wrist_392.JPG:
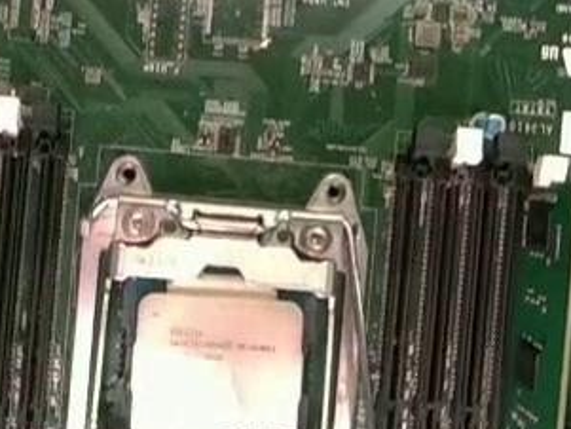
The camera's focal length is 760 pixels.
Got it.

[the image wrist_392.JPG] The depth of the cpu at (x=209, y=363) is 19.5 cm.
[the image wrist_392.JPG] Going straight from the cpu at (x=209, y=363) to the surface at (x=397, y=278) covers 5.4 cm.
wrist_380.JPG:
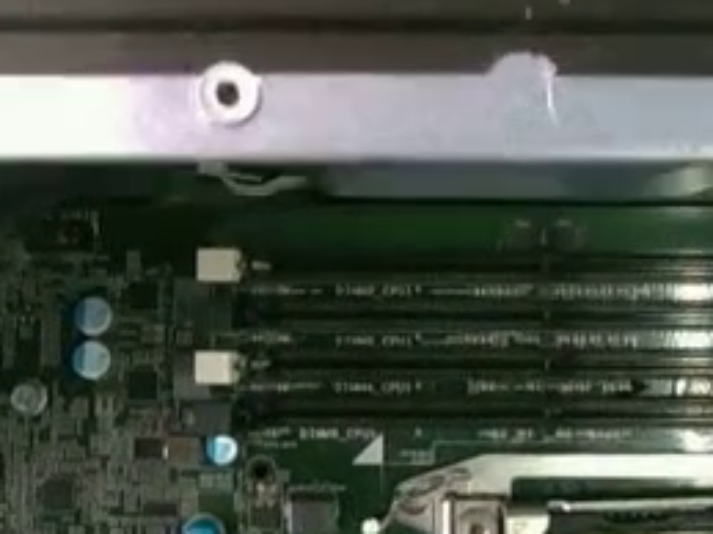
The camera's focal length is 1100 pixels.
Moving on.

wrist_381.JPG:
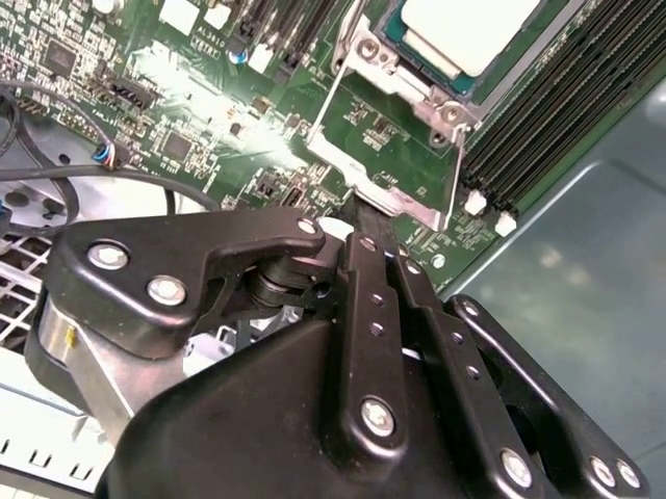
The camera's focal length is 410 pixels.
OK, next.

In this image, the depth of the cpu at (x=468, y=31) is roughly 16.2 cm.
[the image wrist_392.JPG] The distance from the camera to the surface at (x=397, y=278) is 20.5 cm.
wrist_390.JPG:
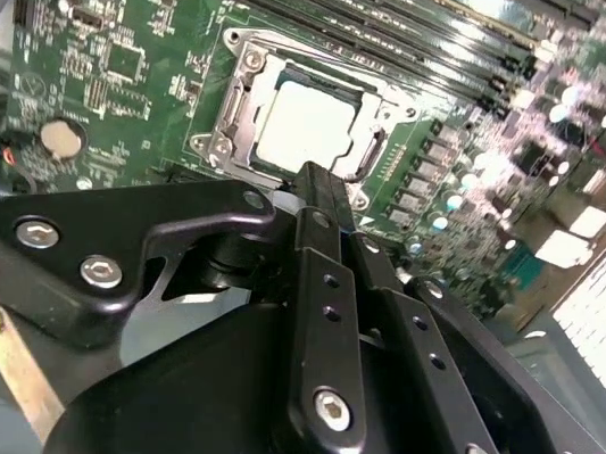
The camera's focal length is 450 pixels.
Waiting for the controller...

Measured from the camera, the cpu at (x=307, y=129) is 22.2 cm away.
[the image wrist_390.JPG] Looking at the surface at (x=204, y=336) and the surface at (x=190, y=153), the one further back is the surface at (x=190, y=153).
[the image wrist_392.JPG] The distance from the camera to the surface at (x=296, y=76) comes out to 20.2 cm.
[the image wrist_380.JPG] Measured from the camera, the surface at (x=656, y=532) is 23.1 cm away.
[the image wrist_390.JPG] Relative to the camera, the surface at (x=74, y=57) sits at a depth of 20.8 cm.
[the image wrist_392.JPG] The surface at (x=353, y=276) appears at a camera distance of 20.4 cm.
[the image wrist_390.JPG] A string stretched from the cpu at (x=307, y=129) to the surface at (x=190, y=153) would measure 6.4 cm.
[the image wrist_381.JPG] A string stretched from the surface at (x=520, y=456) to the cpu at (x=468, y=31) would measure 15.5 cm.
